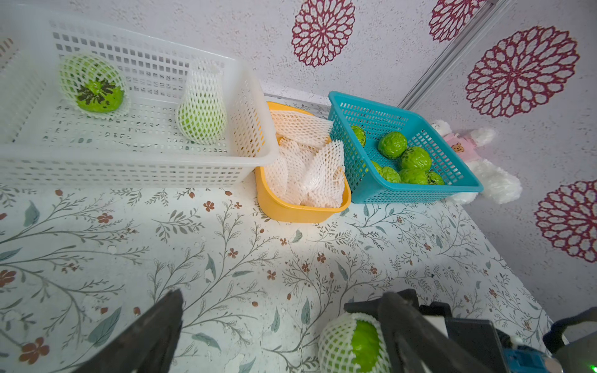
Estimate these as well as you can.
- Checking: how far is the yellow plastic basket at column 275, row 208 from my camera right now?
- About 31.4 cm.
